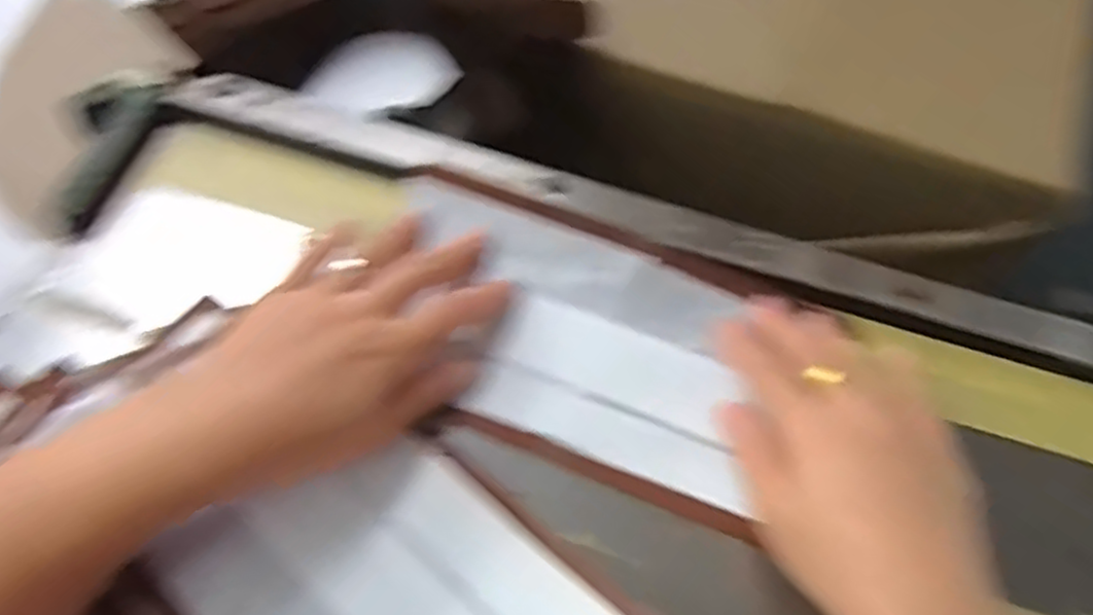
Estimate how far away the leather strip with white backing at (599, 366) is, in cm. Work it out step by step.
Endpoints: (424, 172), (758, 543)
Real size ≈ 23.1 cm
Size in the image = √((758 − 424)² + (543 − 172)²) = 499 px
Focal length ≈ 760 px
Depth = focal length × real size ÷ size in the image = 760 × 23.1 ÷ 499 = 35.2 cm
